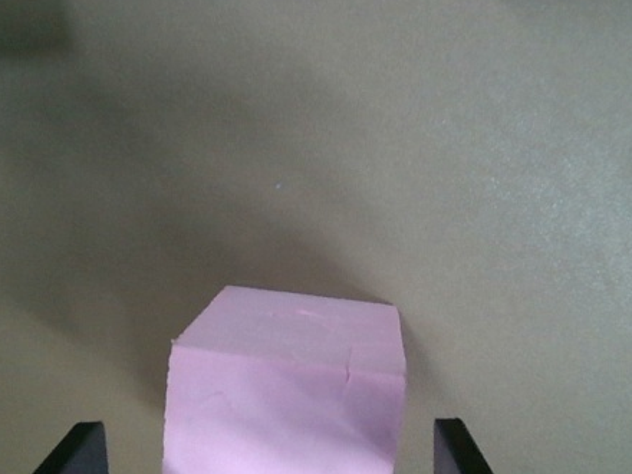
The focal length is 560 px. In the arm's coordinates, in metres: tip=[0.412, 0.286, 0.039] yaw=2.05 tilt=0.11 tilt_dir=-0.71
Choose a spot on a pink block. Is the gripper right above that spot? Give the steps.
Pink block: pixel (286, 384)
Going straight down, the gripper lands at: (271, 427)
Gap right in the image ~ 0.006 m
Gap up in the image ~ 0.020 m
Image right, in the arm's axes = (cos(yaw), sin(yaw)) = (cos(2.05), sin(2.05)) = (-0.461, 0.887)
Image up, in the arm's axes = (-sin(yaw), cos(yaw)) = (-0.887, -0.461)
Move = gap right * image right + gap up * image up = 0.006 * (-0.461, 0.887) + 0.020 * (-0.887, -0.461) = (-0.021, -0.004) m
New position = tip + move = (0.412, 0.286) + (-0.021, -0.004) = (0.391, 0.282) m
Length of the move = sqrt((-0.021)**2 + (-0.004)**2) = 0.021 m
Lined up (within 0.02 m)? 0.021 >= 0.02, so no
